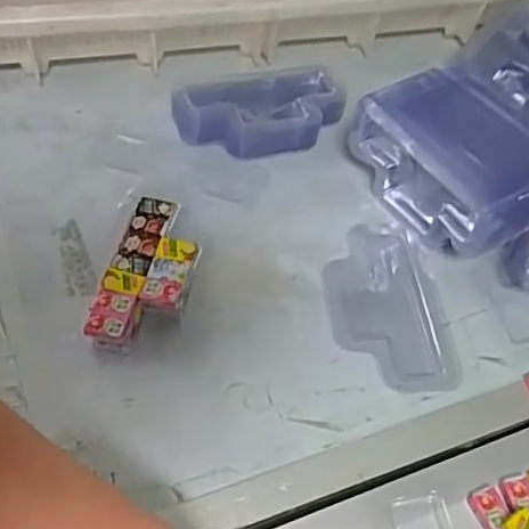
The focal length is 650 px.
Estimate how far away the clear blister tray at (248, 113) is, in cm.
52.8
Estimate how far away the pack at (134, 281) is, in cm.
43.0
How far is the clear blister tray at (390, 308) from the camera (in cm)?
44.7
